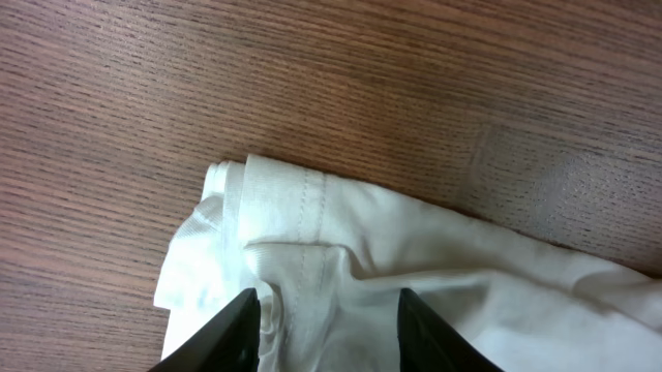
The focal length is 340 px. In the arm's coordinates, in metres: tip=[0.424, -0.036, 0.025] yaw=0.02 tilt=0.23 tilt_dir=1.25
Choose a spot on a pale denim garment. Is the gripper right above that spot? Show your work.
Pale denim garment: at (300, 233)
Spot straight below the gripper: (324, 271)
Offset right in the picture ≈ -0.008 m
Offset up in the picture ≈ 0.013 m
Picture right, in the arm's axes = (cos(yaw), sin(yaw)) = (cos(0.02), sin(0.02)) = (1.000, 0.020)
Picture up, in the arm's axes = (-sin(yaw), cos(yaw)) = (-0.020, 1.000)
Move = offset right × picture right + offset up × picture up = -0.008 × (1.000, 0.020) + 0.013 × (-0.020, 1.000) = (-0.008, 0.013) m
Target = tip + move = (0.424, -0.036) + (-0.008, 0.013) = (0.416, -0.023) m
Distance to move = √((-0.008)² + 0.013²) = 0.015 m
Lined up (within 0.02 m)? 0.015 < 0.02, so yes
